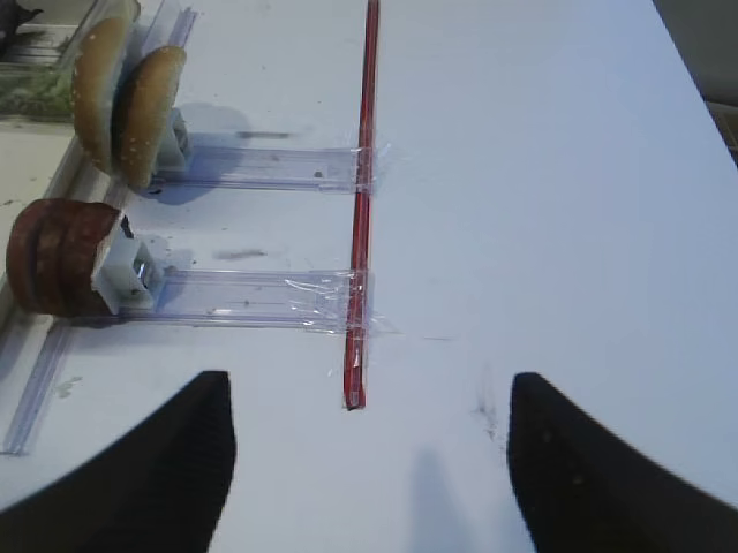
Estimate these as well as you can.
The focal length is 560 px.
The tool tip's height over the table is 17.1cm.
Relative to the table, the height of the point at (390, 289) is 0.0cm.
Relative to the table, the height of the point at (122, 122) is 6.9cm.
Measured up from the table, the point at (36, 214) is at 6.3cm.
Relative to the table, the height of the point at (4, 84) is 2.2cm.
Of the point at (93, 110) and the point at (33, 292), the point at (93, 110) is higher.
